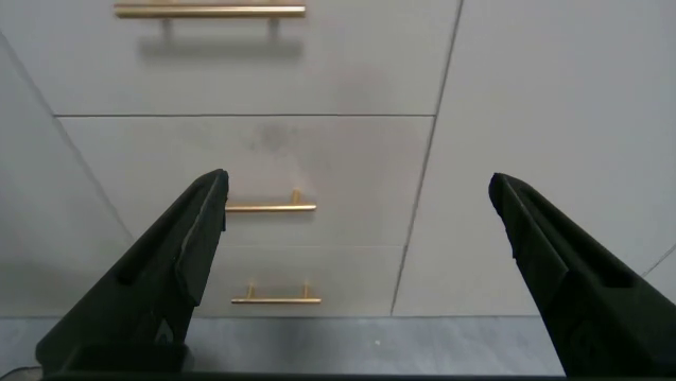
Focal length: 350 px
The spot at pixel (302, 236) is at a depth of 51.1 centimeters.
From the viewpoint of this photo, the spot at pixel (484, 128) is 38.2 centimeters away.
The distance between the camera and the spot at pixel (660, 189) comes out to 47.3 centimeters.
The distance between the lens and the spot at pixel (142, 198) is 43.7 centimeters.
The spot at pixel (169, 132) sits 36.3 centimeters from the camera.
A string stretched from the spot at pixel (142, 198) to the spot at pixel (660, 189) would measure 68.5 centimeters.
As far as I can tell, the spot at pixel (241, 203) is 44.9 centimeters from the camera.
